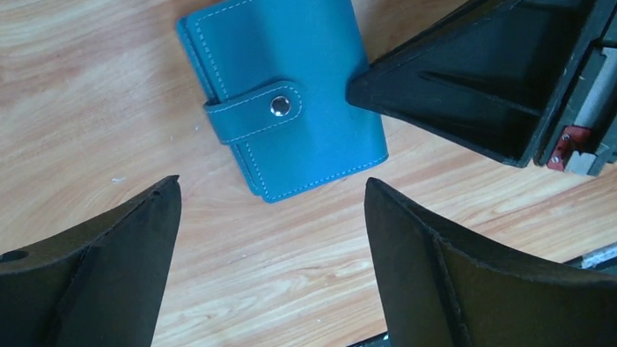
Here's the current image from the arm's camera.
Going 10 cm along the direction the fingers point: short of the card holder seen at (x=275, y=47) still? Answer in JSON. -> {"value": false}
